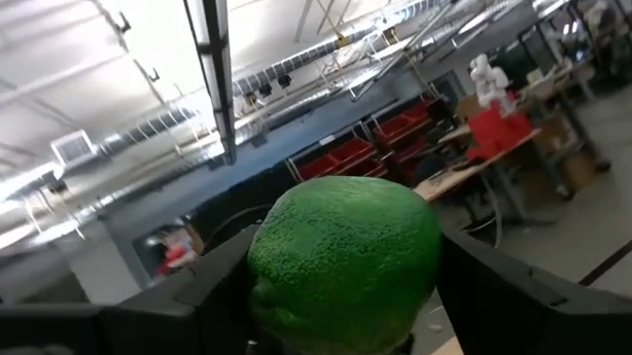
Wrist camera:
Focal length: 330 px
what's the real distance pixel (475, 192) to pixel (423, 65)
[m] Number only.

2.58

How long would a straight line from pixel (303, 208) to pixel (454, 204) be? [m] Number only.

3.66

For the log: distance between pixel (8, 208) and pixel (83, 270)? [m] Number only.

1.34

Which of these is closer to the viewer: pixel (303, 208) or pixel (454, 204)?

pixel (303, 208)

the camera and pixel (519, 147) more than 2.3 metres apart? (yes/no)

yes

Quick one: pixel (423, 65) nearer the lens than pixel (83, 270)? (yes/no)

no

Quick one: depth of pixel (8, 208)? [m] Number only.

3.49

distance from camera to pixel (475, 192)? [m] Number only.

3.34

